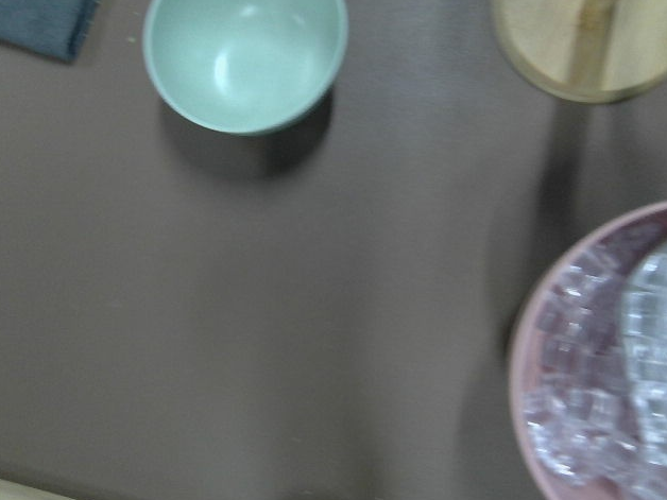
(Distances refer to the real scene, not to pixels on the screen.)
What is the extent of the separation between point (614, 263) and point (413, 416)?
0.558 ft

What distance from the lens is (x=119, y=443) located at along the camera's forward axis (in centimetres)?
37.3

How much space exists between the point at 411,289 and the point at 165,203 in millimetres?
199

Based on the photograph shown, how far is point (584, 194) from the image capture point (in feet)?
1.16

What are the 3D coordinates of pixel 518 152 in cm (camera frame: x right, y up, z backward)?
(13.5, 7.1, -35.9)

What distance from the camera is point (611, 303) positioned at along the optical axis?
31.5 centimetres

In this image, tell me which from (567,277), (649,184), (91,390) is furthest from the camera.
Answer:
(91,390)

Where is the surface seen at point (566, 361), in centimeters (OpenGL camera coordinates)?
(15.2, -7.3, -32.0)

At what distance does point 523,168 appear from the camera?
0.36 m

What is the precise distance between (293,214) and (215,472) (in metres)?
0.20

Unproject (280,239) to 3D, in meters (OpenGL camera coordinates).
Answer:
(-0.040, 0.008, -0.371)

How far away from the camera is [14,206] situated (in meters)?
0.39

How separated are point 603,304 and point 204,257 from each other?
0.920 feet

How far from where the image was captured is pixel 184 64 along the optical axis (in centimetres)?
37.1

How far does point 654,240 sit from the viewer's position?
0.30 metres

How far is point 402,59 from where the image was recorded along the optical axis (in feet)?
1.21

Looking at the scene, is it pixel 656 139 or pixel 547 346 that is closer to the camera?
pixel 547 346

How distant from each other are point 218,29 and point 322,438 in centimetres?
32.2

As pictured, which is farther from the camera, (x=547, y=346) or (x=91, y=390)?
(x=91, y=390)

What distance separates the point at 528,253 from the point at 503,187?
0.167ft

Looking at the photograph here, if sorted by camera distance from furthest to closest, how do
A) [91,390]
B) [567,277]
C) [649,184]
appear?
[91,390]
[649,184]
[567,277]

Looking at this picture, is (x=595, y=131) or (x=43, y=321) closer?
(x=595, y=131)

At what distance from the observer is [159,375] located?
0.37 meters
